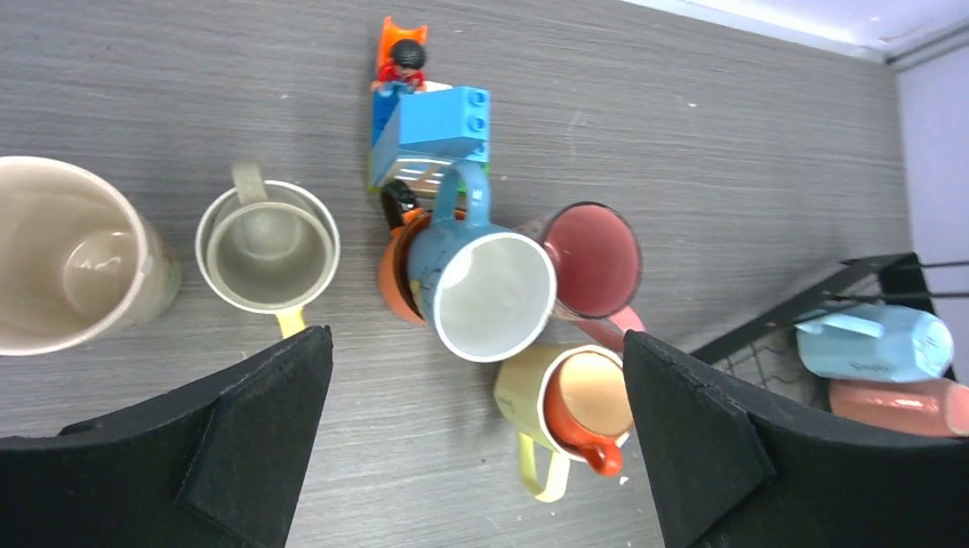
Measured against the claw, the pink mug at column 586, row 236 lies right.
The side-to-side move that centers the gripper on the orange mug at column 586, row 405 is 7.3 centimetres right.
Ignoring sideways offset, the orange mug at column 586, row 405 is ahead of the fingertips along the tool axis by 6.8 centimetres.
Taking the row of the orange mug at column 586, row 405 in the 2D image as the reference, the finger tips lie above it.
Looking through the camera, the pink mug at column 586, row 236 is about 36.6 centimetres away.
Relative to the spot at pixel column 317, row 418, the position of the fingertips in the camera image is higher.
